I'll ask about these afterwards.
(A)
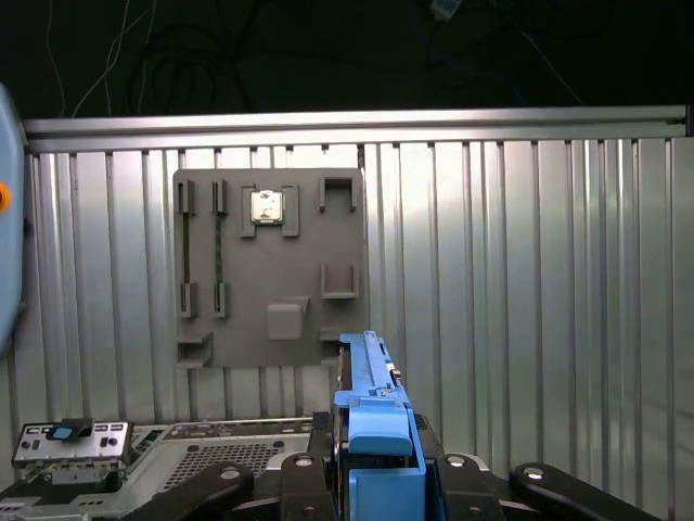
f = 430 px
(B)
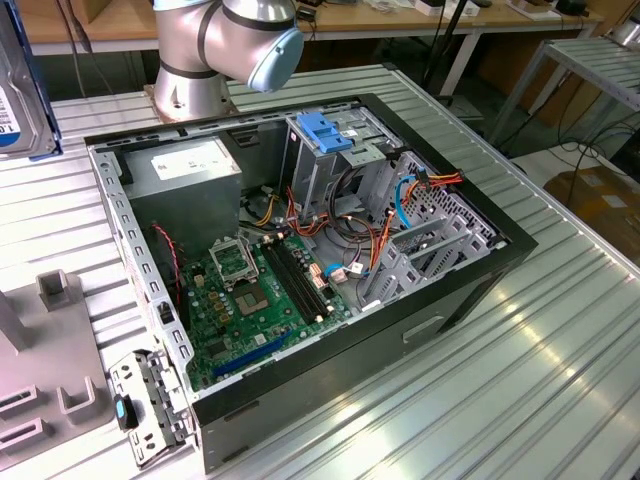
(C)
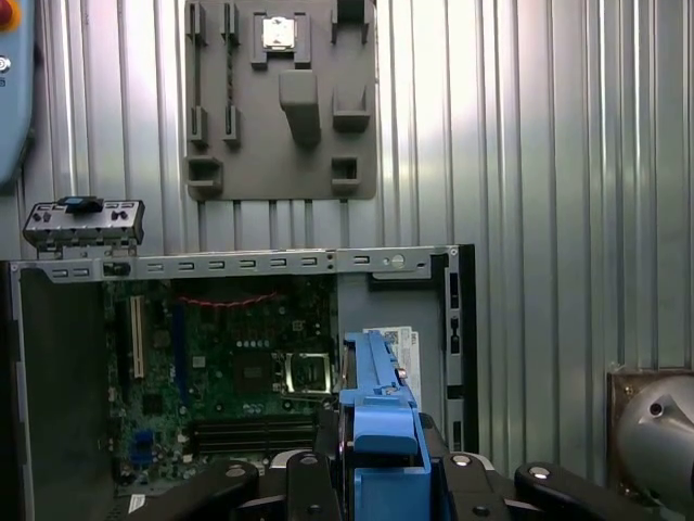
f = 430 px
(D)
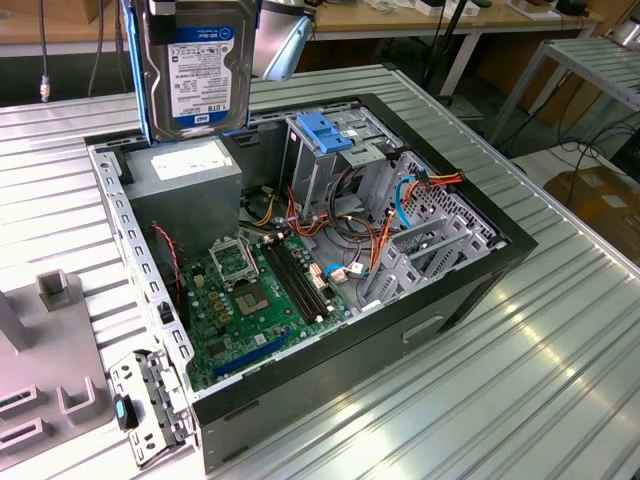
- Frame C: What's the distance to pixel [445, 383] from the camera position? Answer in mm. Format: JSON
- {"value_mm": 323}
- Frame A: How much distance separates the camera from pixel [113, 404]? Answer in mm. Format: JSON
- {"value_mm": 475}
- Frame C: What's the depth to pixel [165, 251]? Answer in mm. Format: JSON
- {"value_mm": 471}
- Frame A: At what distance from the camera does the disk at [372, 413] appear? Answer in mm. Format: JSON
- {"value_mm": 127}
